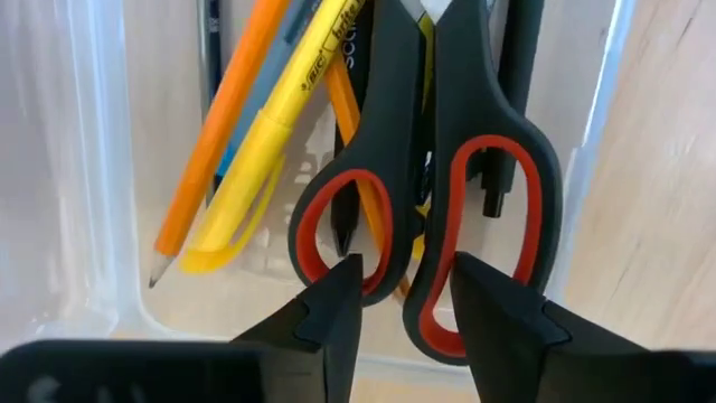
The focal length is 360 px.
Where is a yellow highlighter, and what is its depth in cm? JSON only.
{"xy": [213, 251], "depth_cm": 10.8}
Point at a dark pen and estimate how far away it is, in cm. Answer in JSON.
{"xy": [356, 44], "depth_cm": 9.9}
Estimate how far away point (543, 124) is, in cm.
11.3
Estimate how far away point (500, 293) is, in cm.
7.6
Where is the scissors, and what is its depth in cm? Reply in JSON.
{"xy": [478, 122], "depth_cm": 8.7}
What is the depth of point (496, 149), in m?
0.110
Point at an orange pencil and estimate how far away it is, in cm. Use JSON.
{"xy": [190, 199], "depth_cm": 10.2}
